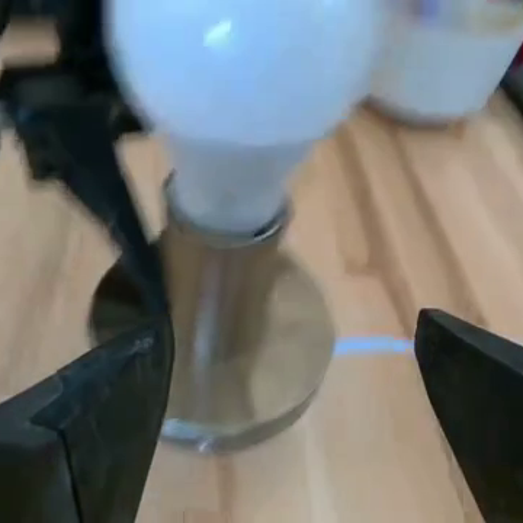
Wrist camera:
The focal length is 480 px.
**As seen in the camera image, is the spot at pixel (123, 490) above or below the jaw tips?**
below

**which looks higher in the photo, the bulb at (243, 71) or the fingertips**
the bulb at (243, 71)

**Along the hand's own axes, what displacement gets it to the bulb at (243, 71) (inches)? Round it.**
0 inches to the left; 2 inches up; 1 inch forward

